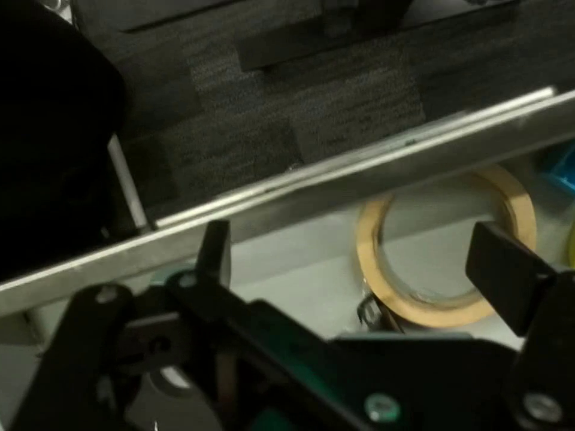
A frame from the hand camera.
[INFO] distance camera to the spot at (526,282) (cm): 13.0
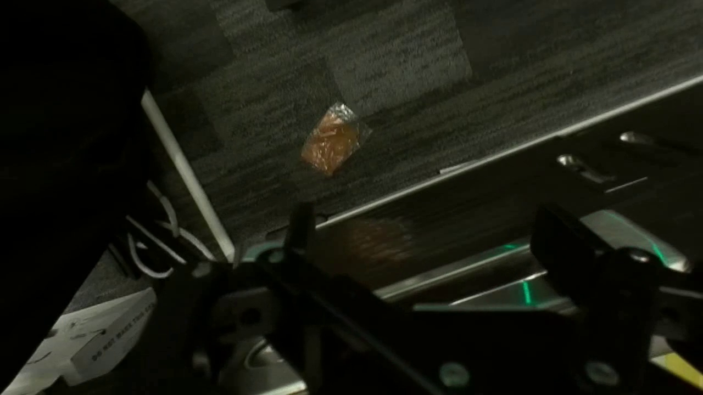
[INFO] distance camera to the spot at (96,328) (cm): 121.6
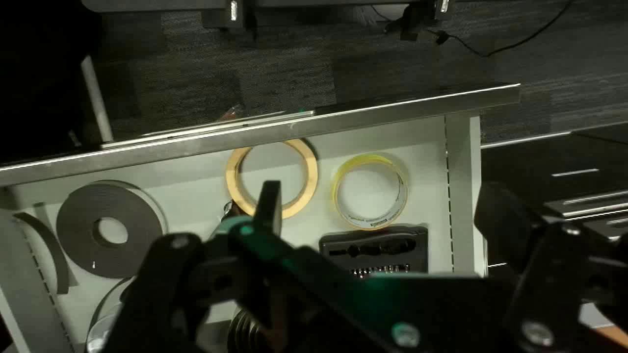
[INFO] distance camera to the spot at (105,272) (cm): 41.2
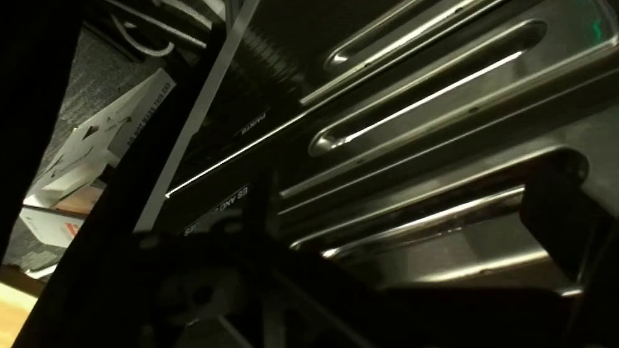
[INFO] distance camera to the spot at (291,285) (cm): 8.7
